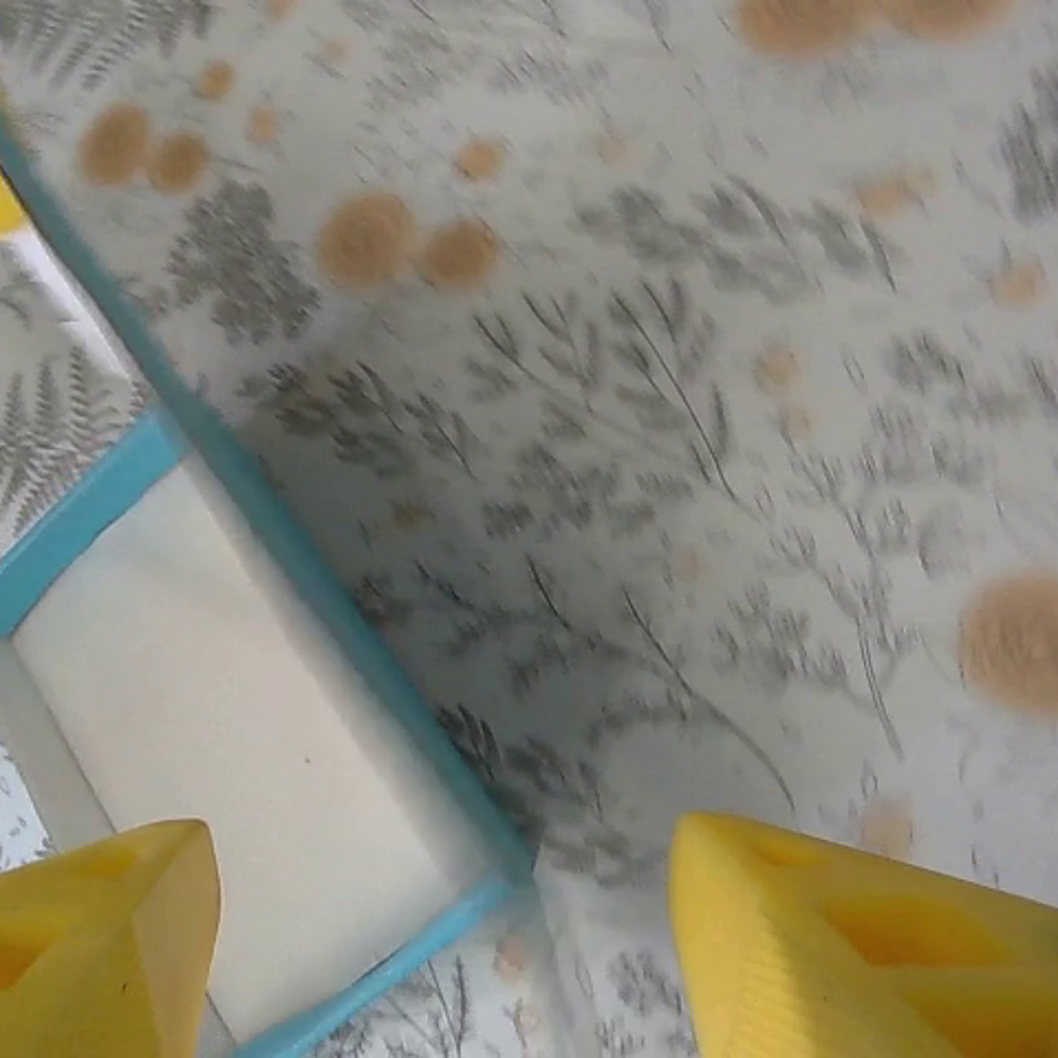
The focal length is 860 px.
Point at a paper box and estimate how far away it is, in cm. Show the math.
Location: (168, 655)
Edges: (57, 506), (387, 986)
Size in pixels = √((387 − 57)² + (986 − 506)²) = 582 px
Physical size ≈ 20.5 cm
Distance from the camera = focal length × physical size / size in pixels = 860 × 20.5 / 582 = 30.3 cm
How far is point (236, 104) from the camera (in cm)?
36.8
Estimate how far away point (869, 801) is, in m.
0.241
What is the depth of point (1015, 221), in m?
0.250
